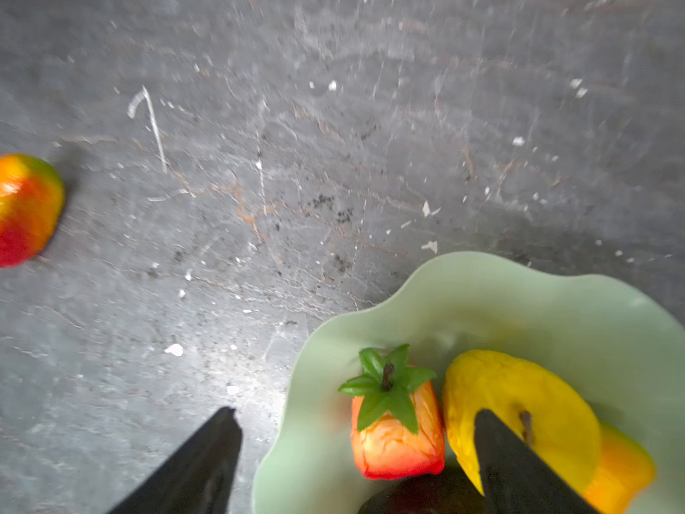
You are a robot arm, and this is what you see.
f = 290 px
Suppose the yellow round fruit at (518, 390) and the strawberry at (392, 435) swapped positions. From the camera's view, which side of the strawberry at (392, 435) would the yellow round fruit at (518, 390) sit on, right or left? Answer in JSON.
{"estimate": "left"}
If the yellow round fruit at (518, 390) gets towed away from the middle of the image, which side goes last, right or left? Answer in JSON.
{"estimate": "left"}
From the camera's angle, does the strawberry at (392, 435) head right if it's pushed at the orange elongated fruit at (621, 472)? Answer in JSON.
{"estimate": "yes"}
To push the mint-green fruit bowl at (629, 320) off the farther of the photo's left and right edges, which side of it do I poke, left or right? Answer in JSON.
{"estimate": "right"}
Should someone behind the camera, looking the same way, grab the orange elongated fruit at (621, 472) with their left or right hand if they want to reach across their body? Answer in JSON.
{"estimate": "left"}
